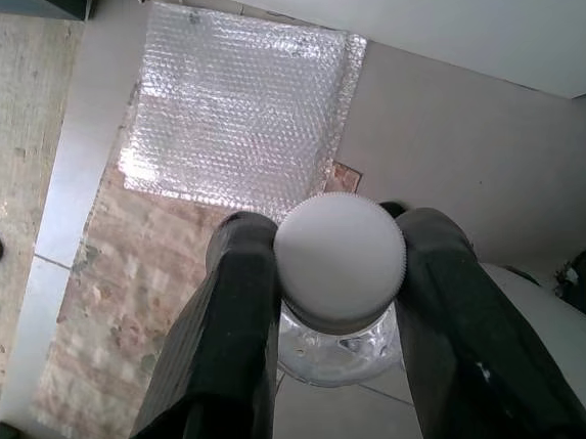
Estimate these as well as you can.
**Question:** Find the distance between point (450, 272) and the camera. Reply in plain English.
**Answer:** It's 6.9 cm away.

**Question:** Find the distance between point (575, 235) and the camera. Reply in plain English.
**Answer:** It's 56.8 cm away.

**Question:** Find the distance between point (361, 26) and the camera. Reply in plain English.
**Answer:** It's 54.1 cm away.

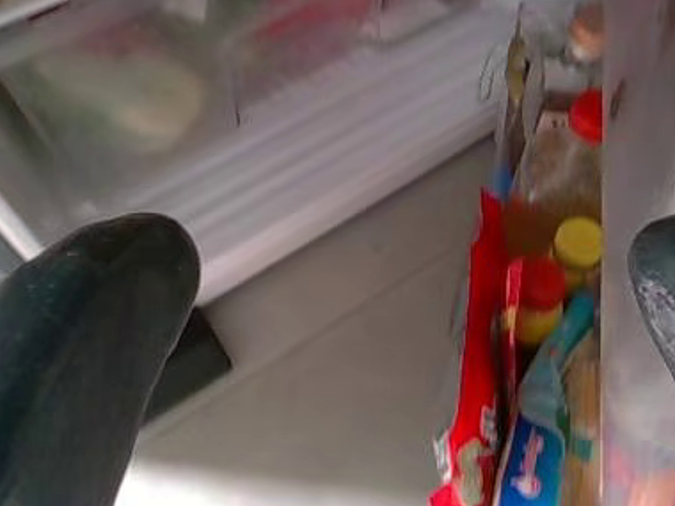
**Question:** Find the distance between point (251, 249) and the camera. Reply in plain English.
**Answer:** It's 75.6 cm away.

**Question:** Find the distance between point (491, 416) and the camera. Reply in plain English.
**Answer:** It's 45.2 cm away.

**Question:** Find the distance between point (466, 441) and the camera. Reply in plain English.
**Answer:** It's 44.0 cm away.

